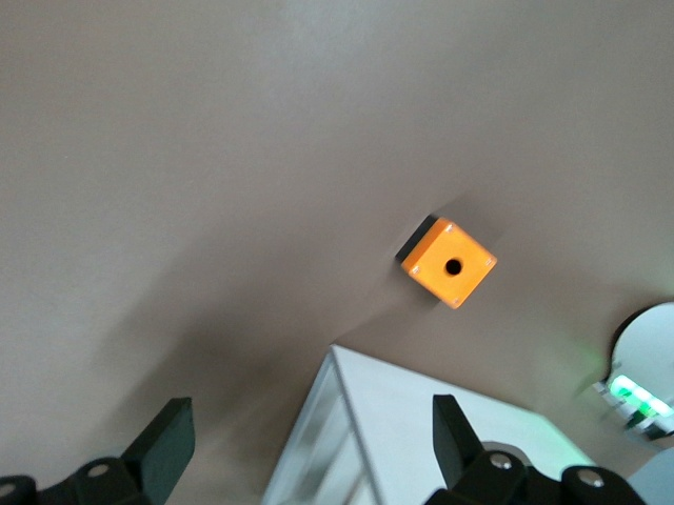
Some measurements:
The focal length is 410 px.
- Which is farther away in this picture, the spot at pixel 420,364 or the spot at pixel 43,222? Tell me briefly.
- The spot at pixel 420,364.
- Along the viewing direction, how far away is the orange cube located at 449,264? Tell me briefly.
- Close to 18.5 inches.
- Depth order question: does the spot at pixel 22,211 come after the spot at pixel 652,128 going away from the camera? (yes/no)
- No
